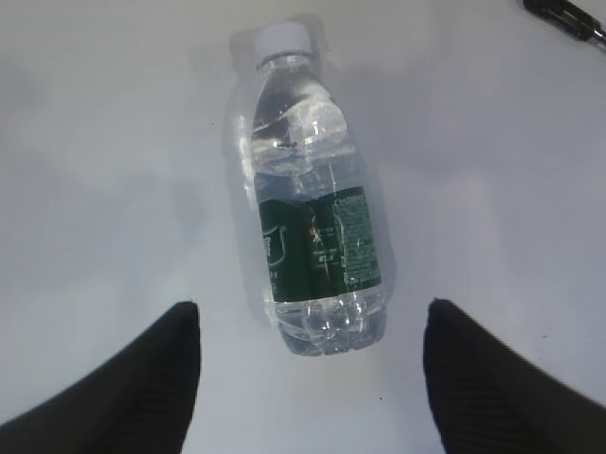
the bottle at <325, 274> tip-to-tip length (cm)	17.6
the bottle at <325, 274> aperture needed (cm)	5.7
